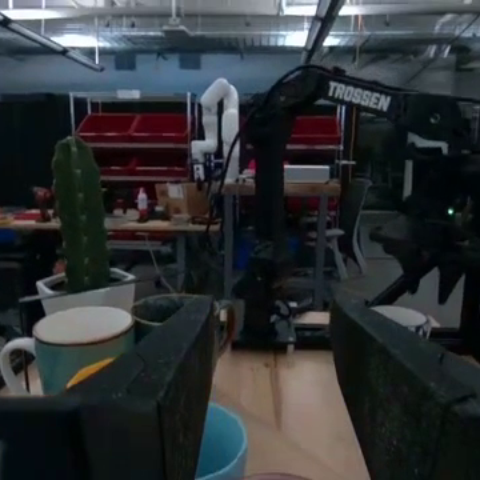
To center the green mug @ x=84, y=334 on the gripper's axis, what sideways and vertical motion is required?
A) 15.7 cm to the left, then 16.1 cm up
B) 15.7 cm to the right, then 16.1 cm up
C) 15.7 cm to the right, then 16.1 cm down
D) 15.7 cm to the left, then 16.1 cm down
D) 15.7 cm to the left, then 16.1 cm down
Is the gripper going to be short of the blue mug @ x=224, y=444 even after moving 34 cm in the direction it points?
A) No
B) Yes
A) No
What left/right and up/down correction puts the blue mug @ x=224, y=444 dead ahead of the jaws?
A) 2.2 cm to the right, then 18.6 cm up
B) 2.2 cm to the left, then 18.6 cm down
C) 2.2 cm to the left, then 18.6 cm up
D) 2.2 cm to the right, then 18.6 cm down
B) 2.2 cm to the left, then 18.6 cm down
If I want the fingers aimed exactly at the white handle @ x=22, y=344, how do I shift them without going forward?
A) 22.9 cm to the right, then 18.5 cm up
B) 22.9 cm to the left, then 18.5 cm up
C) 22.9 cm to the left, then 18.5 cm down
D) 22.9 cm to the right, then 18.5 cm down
C) 22.9 cm to the left, then 18.5 cm down
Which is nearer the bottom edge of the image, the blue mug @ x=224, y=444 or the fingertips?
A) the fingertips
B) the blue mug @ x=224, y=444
B) the blue mug @ x=224, y=444
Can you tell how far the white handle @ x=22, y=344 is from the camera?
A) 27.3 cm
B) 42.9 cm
B) 42.9 cm
